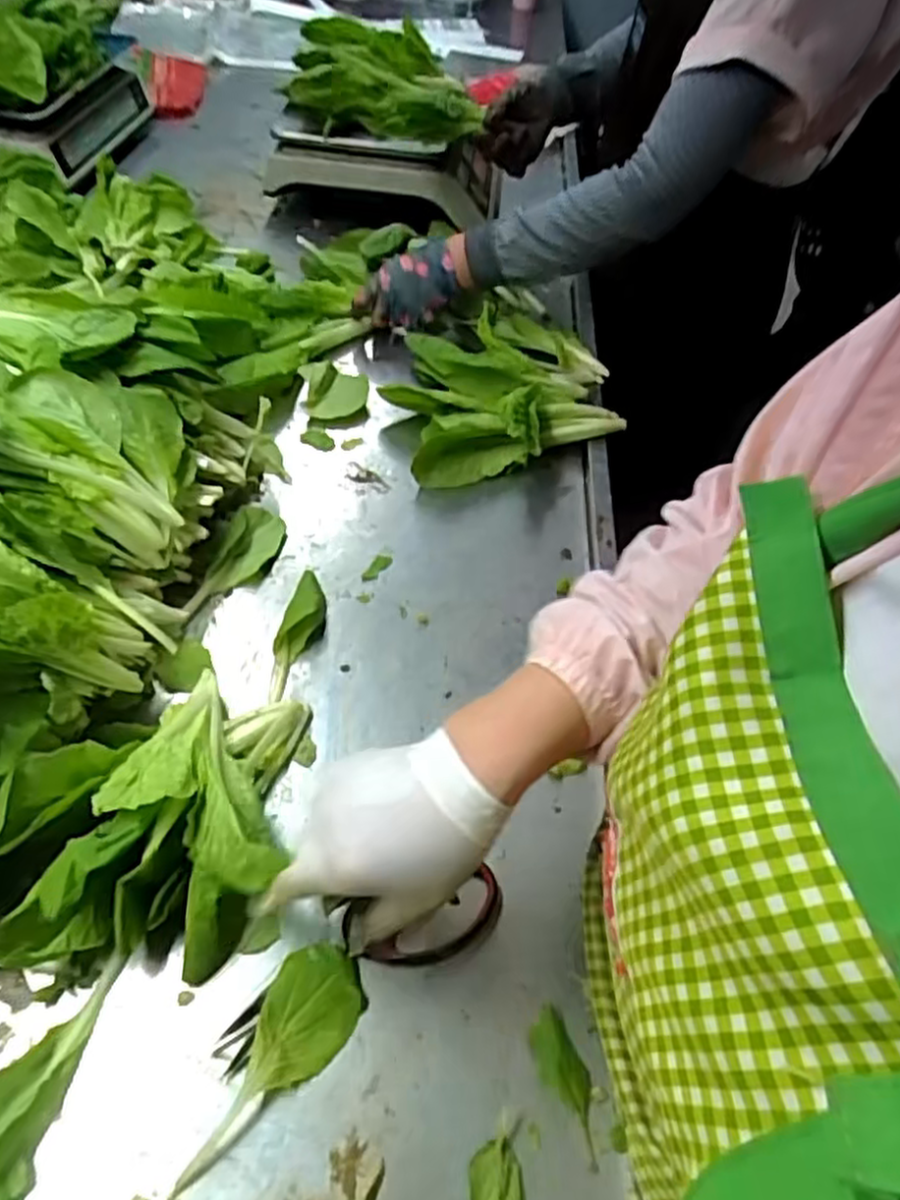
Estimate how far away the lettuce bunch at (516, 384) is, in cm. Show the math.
Endpoints: (415, 449), (604, 377)
True size ≈ 21.7 cm
Apparent size = √((604 - 415)² + (449 - 377)²) = 202 px
Focal length ≈ 750 px
Depth = focal length × true size / apparent size = 750 × 21.7 / 202 = 80.6 cm
